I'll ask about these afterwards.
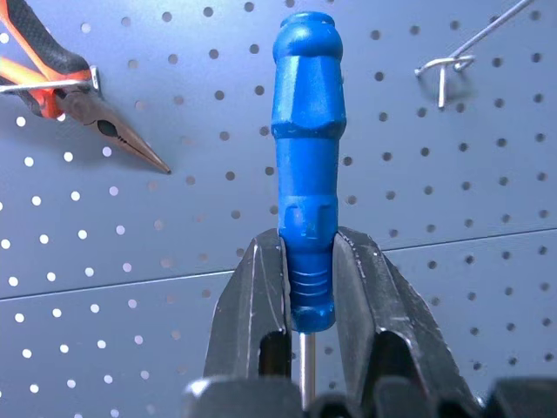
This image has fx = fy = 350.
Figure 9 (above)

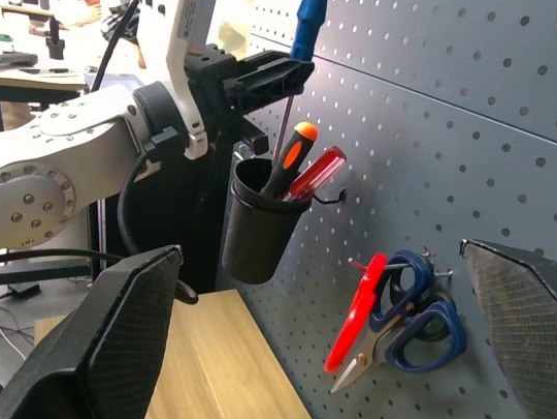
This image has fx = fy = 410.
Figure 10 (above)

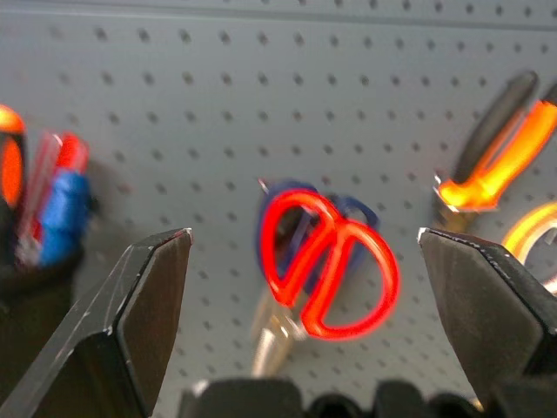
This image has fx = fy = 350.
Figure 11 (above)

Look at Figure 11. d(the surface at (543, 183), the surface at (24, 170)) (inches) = 15
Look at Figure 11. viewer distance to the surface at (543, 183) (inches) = 12
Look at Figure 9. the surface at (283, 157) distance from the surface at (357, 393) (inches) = 2
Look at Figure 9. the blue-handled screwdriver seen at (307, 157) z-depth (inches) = 4
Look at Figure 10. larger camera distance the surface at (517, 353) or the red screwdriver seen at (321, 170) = red screwdriver seen at (321, 170)
